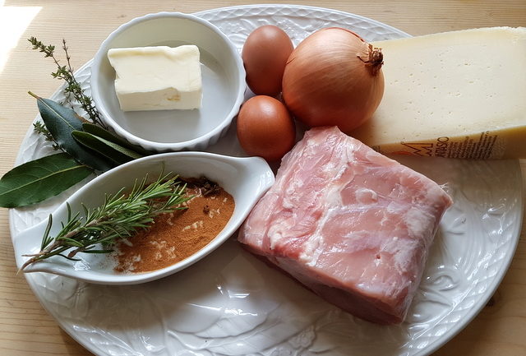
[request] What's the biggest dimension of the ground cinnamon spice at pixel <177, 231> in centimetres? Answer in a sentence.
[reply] I make the ground cinnamon spice at pixel <177, 231> about 9.5 centimeters.
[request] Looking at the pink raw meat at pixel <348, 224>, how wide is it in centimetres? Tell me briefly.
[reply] 11.8 centimeters or so.
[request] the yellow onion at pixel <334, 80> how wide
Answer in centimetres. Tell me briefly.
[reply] 7.2 centimeters or so.
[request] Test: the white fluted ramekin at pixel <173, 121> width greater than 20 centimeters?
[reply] No.
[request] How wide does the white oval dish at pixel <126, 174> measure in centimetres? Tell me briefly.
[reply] Something like 8.4 centimeters.
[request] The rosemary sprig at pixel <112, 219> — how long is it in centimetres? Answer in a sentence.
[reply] It's about 12.2 centimeters long.
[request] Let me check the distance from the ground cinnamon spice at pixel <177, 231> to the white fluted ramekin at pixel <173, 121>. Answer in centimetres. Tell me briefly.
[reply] 10.2 centimeters
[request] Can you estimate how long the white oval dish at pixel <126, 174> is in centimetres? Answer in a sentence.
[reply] I'd put the white oval dish at pixel <126, 174> at 19.1 centimeters.
